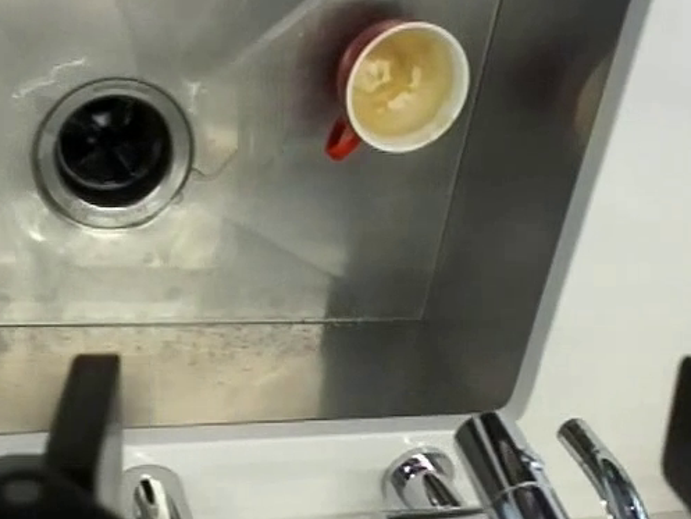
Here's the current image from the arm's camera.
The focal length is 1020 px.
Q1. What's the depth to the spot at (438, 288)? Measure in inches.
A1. 35 in

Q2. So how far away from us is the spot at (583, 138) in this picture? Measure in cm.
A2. 70 cm

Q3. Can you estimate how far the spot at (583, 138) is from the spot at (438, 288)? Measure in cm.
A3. 22 cm

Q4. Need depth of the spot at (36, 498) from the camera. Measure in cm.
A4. 11 cm

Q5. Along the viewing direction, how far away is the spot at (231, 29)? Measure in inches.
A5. 29 in

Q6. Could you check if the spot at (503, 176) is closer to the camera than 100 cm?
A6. Yes

